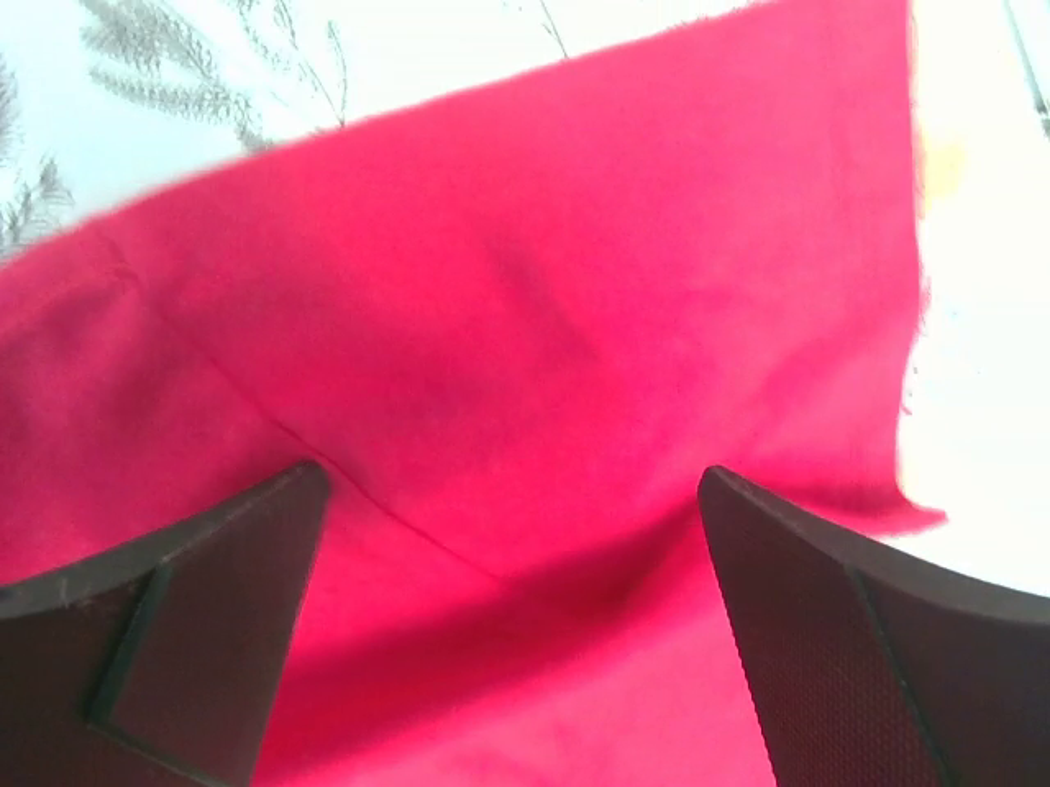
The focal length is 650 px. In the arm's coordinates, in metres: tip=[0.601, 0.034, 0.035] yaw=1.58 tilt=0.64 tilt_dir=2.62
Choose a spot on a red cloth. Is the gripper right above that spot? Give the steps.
Red cloth: at (537, 295)
Going straight down, the gripper lands at: (490, 458)
Offset right in the image ≈ 0.012 m
Offset up in the image ≈ 0.040 m
Image right, in the arm's axes = (cos(yaw), sin(yaw)) = (cos(1.58), sin(1.58)) = (-0.009, 1.000)
Image up, in the arm's axes = (-sin(yaw), cos(yaw)) = (-1.000, -0.009)
Move = offset right · image right + offset up · image up = 0.012 · (-0.009, 1.000) + 0.040 · (-1.000, -0.009) = (-0.040, 0.012) m
Target = tip + move = (0.601, 0.034) + (-0.040, 0.012) = (0.561, 0.046) m
Length of the move = √((-0.040)² + 0.012²) = 0.042 m
Lined up (within 0.02 m)? 0.042 ≥ 0.02, so no
